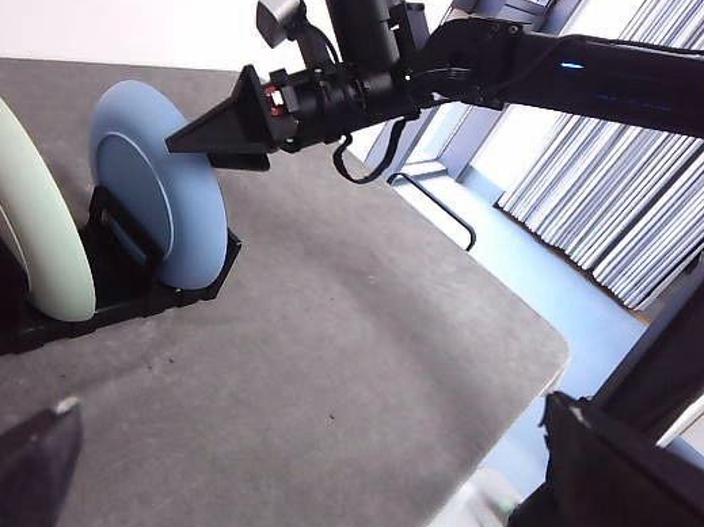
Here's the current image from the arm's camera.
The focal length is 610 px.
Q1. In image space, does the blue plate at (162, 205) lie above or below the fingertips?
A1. Above.

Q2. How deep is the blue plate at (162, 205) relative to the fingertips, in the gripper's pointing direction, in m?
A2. Roughly 0.393 metres.

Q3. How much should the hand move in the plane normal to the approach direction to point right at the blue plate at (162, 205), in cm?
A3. Left: 12.8 centimetres; down: 6.1 centimetres.

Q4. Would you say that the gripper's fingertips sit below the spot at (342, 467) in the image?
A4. No.

